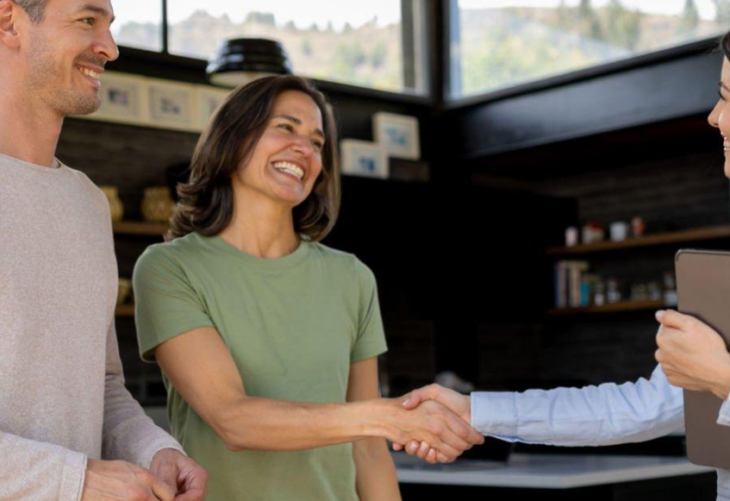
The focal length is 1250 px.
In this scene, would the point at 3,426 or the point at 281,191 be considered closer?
the point at 3,426

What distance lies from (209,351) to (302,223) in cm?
32

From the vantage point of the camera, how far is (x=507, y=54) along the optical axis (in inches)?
287

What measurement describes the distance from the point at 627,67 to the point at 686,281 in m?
5.34

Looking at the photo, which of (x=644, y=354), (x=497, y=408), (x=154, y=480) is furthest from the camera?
(x=644, y=354)

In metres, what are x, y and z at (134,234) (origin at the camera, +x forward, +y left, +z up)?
(6.12, 1.12, 0.08)

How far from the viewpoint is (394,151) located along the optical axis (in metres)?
7.26

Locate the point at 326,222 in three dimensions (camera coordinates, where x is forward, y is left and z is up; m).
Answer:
(1.93, 0.06, 0.04)

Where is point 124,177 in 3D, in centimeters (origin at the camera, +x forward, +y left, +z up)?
(629, 120, 37)

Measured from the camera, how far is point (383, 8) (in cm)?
747

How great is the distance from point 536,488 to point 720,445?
2807mm

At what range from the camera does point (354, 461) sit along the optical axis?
1895mm

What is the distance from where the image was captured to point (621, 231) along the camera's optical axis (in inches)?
287

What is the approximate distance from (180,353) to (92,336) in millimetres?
208

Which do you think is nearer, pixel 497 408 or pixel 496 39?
pixel 497 408

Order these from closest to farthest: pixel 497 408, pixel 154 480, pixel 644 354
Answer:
pixel 154 480 < pixel 497 408 < pixel 644 354

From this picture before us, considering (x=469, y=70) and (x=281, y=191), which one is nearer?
(x=281, y=191)

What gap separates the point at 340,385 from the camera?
184cm

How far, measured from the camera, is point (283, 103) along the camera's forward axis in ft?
6.12

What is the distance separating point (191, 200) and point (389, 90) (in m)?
5.65

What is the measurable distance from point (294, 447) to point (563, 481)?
2386mm

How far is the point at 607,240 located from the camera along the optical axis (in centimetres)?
739

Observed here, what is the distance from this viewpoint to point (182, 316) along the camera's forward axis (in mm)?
1714
